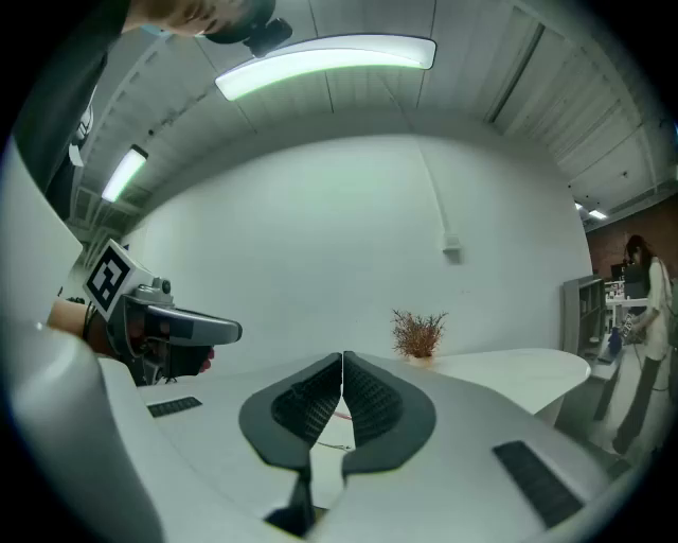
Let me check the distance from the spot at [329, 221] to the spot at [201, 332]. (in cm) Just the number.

82.8

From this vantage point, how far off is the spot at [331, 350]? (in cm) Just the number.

77.5

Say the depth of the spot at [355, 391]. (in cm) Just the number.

8.8

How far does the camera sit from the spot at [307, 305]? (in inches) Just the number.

32.3

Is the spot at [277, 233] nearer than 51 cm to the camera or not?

no

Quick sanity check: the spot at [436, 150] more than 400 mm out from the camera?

yes

